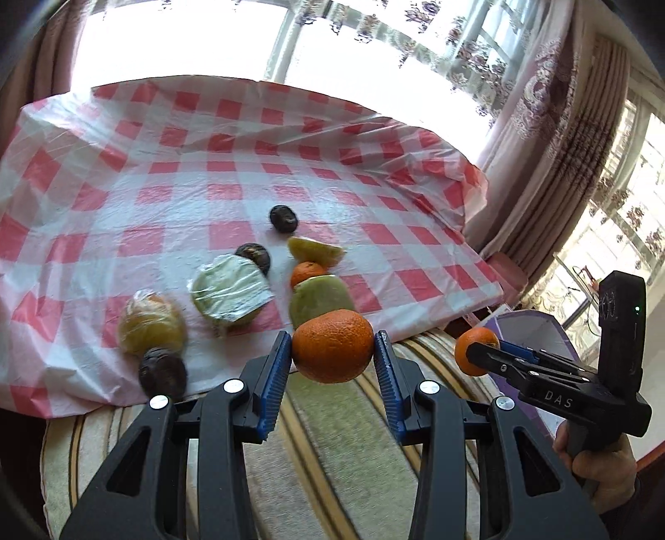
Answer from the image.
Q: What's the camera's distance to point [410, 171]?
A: 583 millimetres
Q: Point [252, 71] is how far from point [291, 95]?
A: 203 millimetres
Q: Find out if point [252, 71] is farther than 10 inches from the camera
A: Yes
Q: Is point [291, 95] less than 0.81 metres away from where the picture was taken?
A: Yes
